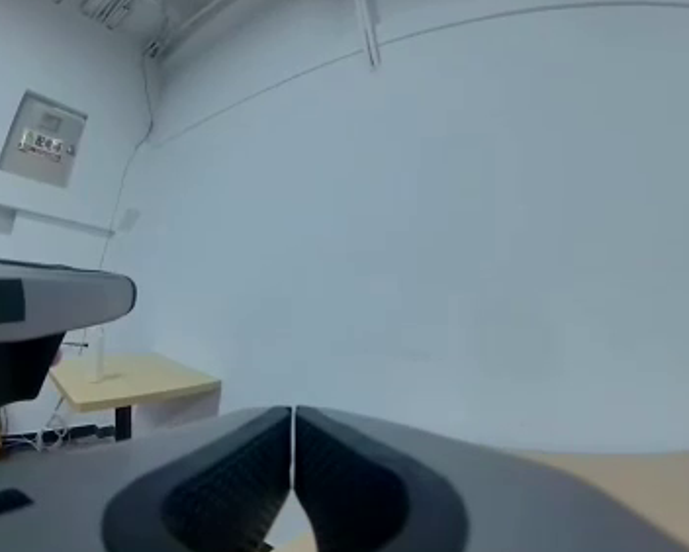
pixel <228, 61>/pixel <345, 400> closer to camera: pixel <345, 400>
pixel <167, 372> depth (centimeters): 97.7
3D distance between pixel <286, 55> and pixel <229, 85> (centimeters): 34.3
depth to pixel <286, 55> (centimeters): 107.1
depth at pixel <229, 85> (centimeters): 121.0
pixel <202, 296> depth (centimeters): 110.9
